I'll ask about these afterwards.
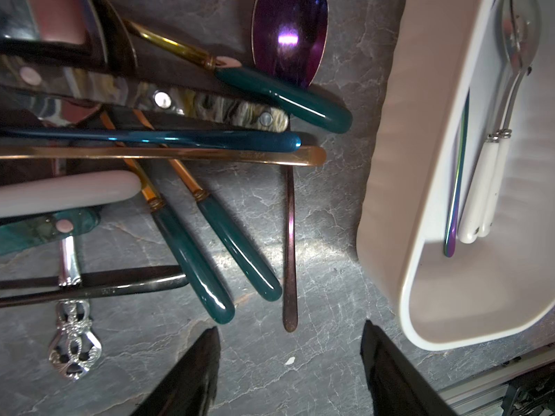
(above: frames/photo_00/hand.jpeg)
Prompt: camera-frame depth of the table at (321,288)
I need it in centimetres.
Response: 18 cm

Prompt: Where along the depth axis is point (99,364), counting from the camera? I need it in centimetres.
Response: 16 cm

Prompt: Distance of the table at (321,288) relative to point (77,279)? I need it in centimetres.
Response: 15 cm

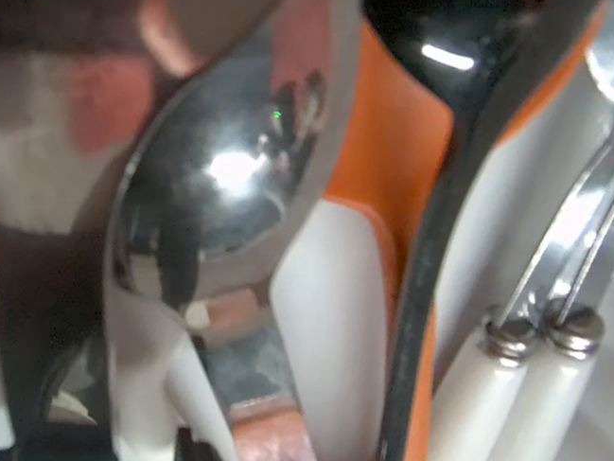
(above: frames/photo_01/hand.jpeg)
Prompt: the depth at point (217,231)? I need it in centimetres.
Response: 7 cm

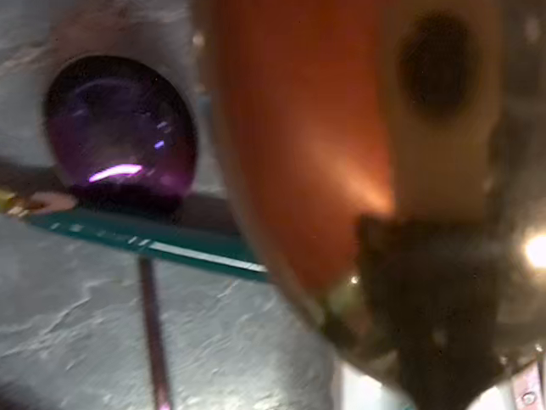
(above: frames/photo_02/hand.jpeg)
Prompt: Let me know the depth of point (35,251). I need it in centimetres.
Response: 21 cm

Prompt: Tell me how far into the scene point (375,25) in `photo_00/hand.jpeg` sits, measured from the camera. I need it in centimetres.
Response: 14 cm

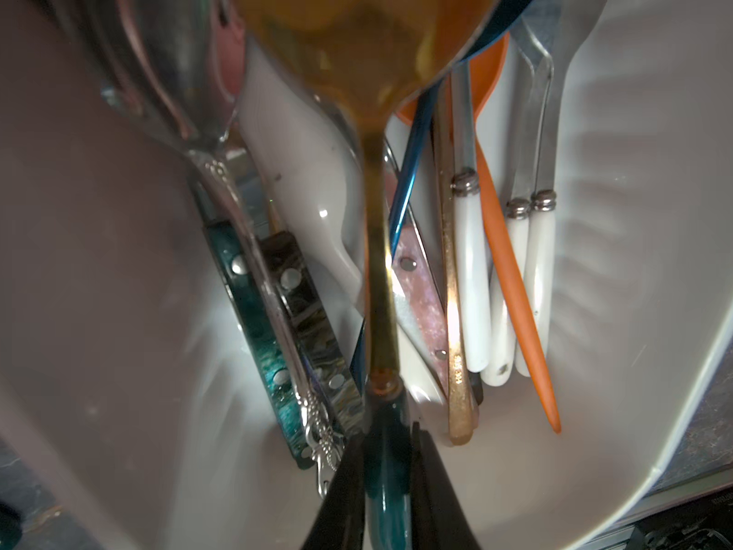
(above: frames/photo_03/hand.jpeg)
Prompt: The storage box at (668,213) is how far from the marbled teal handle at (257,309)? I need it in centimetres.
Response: 13 cm

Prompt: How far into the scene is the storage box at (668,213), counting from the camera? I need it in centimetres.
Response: 9 cm

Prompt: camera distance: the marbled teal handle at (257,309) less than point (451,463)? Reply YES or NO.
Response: YES

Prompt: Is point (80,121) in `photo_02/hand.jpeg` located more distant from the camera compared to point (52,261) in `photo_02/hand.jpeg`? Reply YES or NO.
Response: NO

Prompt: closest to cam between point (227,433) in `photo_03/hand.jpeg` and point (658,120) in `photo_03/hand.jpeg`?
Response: point (658,120) in `photo_03/hand.jpeg`

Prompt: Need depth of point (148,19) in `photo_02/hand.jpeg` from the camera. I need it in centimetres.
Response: 19 cm

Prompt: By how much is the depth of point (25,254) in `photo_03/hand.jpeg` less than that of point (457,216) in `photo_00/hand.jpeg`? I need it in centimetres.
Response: 13 cm

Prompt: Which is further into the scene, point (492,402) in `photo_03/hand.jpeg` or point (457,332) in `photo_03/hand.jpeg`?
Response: point (492,402) in `photo_03/hand.jpeg`

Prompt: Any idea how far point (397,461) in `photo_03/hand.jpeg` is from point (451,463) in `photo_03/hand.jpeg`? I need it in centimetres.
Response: 10 cm

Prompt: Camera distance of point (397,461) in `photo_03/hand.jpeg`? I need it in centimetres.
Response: 7 cm

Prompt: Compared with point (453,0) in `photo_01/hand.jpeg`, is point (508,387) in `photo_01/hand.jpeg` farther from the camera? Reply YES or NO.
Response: YES

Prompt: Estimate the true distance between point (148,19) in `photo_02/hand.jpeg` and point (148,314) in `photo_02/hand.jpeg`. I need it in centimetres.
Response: 9 cm

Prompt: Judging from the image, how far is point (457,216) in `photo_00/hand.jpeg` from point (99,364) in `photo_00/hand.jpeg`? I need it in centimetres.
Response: 28 cm

